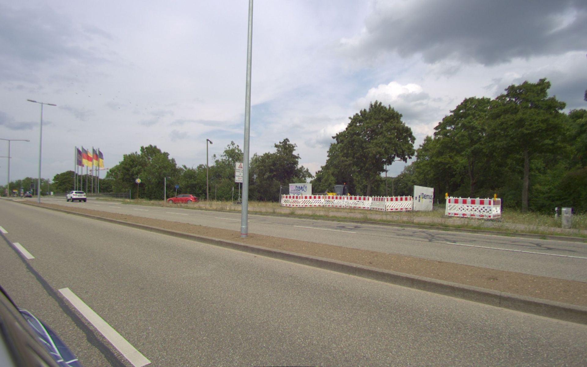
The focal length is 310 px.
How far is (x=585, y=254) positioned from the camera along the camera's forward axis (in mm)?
7204

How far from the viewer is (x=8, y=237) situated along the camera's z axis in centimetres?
1012

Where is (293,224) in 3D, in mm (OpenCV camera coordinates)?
(207, 1919, 14318)

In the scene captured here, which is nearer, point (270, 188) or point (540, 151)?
point (540, 151)

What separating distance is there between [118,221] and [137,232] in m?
3.44

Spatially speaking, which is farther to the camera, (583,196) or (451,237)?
(583,196)

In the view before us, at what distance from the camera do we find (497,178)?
35.8m

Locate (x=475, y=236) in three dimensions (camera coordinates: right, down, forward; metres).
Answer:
(6.28, 1.78, 10.27)

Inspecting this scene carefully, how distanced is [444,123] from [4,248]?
4446cm

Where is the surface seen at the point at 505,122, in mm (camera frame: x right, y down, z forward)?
(19294, -5207, 27185)

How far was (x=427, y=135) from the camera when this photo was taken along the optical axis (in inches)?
2562

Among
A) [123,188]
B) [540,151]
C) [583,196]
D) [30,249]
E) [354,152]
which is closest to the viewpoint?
[30,249]

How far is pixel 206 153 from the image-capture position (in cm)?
3757

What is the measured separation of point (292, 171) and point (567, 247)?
132 feet

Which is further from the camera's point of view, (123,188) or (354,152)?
(123,188)

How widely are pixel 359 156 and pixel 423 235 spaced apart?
34422mm

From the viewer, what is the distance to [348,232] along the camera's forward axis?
10824 millimetres

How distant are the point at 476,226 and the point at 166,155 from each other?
185 ft

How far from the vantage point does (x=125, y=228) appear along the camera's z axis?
11823 mm

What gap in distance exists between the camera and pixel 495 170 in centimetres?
3551

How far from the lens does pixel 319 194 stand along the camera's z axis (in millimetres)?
32484

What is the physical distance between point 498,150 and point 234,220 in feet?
98.5

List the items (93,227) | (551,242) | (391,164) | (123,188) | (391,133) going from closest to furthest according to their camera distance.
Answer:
(551,242) < (93,227) < (391,133) < (391,164) < (123,188)
